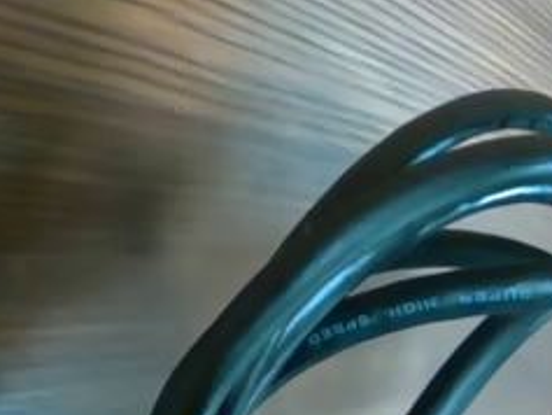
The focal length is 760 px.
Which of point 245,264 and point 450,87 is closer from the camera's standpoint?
point 245,264

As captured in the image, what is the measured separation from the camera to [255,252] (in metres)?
0.178

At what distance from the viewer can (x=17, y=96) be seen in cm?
11.7

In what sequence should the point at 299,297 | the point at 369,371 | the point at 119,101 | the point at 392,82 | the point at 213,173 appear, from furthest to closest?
the point at 369,371, the point at 392,82, the point at 213,173, the point at 119,101, the point at 299,297

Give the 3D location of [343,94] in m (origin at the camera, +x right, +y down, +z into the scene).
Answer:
(0.015, -0.027, 0.185)

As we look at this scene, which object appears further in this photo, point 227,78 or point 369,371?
point 369,371

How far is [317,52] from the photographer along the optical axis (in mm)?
172

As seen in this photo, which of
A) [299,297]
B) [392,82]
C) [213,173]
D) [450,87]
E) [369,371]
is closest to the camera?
[299,297]

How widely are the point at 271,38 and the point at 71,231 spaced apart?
5.9 centimetres

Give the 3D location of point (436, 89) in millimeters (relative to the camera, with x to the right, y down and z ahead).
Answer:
(43, -32, 218)

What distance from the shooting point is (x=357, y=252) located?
0.303ft

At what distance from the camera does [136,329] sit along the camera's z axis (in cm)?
15.6

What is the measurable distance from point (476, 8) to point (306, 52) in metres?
0.074

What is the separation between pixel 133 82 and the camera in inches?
5.30

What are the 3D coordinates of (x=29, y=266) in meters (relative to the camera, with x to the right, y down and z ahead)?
(-0.044, 0.010, 0.129)

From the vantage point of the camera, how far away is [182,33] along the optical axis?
0.140 meters

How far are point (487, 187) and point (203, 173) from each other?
0.225 ft

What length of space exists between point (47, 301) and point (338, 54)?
8.8 centimetres

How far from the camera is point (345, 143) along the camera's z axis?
0.192m

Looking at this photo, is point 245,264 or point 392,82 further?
point 392,82

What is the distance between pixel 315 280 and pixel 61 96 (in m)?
0.059

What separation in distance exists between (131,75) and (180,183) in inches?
1.05

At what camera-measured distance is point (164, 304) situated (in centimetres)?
16.0
